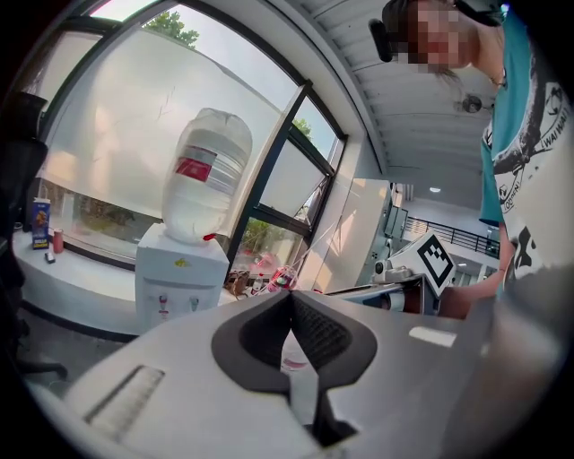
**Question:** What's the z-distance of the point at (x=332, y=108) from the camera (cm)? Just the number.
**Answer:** 130.2

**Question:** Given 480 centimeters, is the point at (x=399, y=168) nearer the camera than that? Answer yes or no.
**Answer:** yes

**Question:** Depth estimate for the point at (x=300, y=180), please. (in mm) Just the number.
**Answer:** 1393

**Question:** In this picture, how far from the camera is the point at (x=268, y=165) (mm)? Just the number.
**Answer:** 1019

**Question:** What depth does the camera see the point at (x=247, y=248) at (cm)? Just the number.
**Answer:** 132.5

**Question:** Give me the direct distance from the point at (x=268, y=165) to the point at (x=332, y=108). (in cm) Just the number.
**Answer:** 121.3

